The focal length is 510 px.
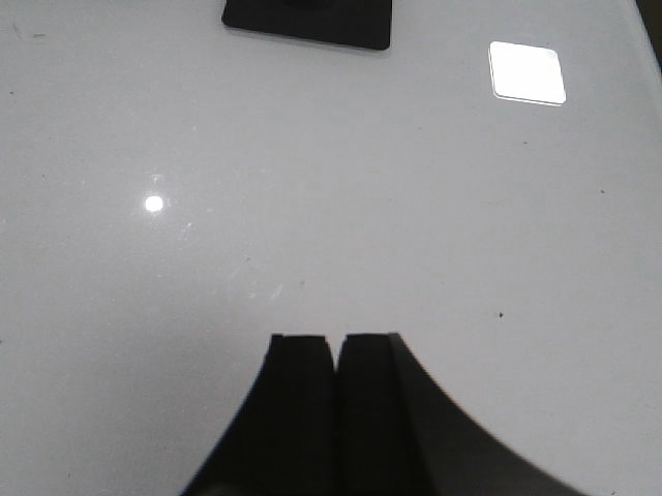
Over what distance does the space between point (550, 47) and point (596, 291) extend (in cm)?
27.5

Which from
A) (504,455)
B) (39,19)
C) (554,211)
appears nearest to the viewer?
(504,455)

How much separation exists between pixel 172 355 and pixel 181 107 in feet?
0.709

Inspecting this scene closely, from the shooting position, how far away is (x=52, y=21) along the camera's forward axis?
1.542 feet

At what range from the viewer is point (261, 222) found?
1.303ft

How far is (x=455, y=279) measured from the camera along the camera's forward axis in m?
0.394

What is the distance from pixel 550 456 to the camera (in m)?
0.340

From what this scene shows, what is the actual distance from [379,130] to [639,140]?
25.1cm

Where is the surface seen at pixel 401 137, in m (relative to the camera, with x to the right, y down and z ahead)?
(0.066, -0.088, 0.454)

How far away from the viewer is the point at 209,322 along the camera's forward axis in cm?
35.5

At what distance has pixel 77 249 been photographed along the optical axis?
1.211ft

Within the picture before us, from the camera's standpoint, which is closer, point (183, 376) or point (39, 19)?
point (183, 376)

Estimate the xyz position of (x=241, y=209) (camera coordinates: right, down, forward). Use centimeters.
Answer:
(-6.8, -2.1, 40.1)

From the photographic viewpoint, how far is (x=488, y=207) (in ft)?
1.408

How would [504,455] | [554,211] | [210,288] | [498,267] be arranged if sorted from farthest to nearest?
[554,211] → [498,267] → [210,288] → [504,455]

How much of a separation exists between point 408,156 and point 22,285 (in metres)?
0.312

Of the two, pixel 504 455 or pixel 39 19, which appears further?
pixel 39 19

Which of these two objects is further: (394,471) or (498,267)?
(498,267)

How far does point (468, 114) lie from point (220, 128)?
22.7 centimetres

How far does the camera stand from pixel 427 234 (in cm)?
41.0

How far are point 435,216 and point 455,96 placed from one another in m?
0.138

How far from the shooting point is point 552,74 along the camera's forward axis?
515 millimetres

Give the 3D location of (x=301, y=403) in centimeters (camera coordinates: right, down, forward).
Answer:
(-0.4, 2.8, 8.6)
